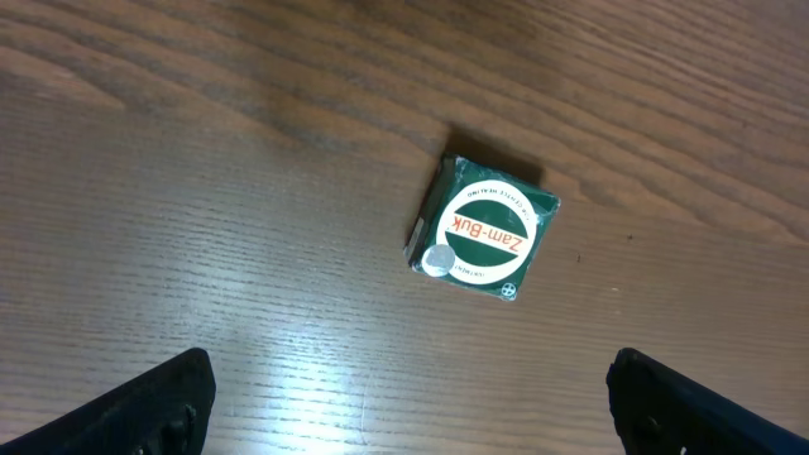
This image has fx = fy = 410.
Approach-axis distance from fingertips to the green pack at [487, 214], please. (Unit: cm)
12.2
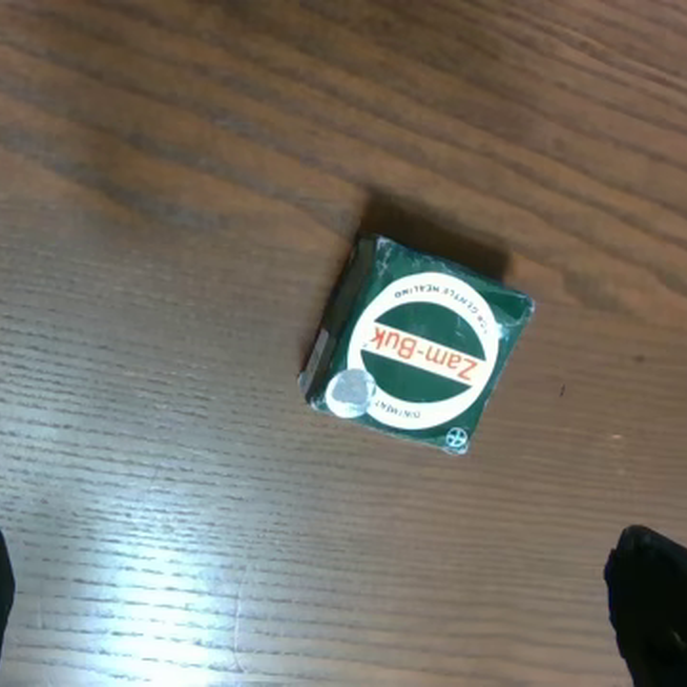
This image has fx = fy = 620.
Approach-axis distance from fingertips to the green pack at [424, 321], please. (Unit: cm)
12.1
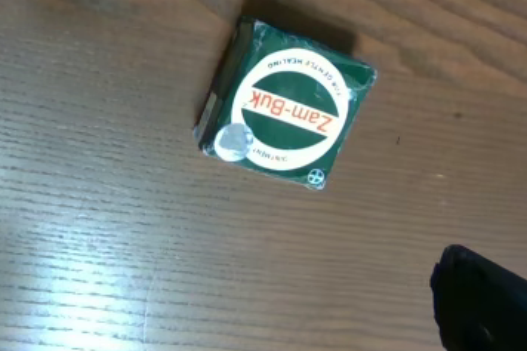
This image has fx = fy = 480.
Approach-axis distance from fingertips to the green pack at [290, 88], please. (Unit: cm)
12.2
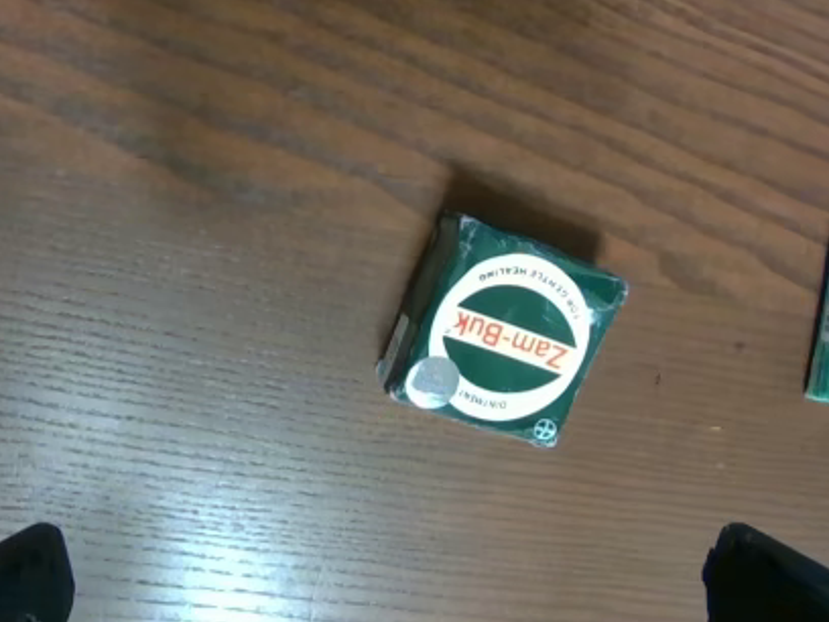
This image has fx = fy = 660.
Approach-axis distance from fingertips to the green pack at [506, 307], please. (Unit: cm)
12.0
